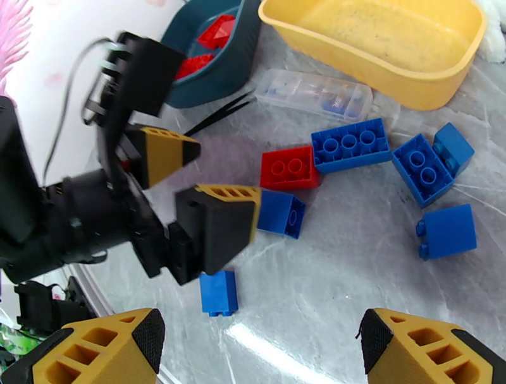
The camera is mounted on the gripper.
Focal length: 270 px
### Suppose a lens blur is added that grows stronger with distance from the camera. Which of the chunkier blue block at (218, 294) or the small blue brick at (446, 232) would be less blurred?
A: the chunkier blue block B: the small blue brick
B

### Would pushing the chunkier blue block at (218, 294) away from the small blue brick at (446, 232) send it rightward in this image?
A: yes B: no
B

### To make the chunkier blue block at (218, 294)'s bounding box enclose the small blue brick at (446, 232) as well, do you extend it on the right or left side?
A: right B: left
A

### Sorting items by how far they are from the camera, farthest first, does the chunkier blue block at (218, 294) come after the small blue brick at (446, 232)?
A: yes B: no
B

